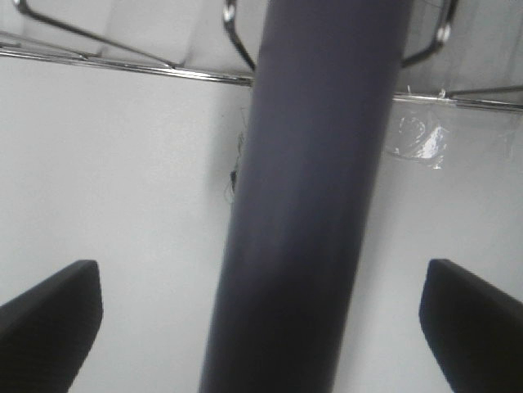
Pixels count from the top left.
The horizontal and vertical correction to target the rack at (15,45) is 10.8cm to the left and 6.3cm up.
In the gripper's forward direction, the gap from the tips to the rack measures 9.5cm.
